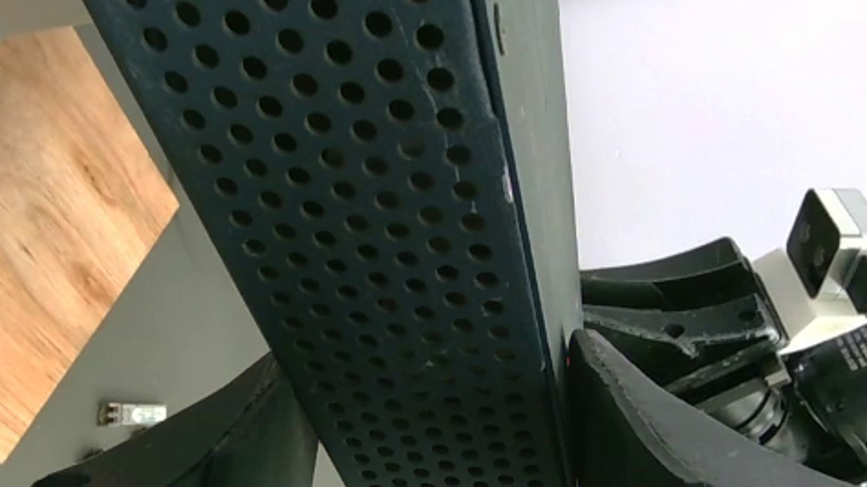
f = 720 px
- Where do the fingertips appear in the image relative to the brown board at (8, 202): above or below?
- below
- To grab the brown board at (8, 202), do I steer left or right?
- left
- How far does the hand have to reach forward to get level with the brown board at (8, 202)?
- 0.182 m
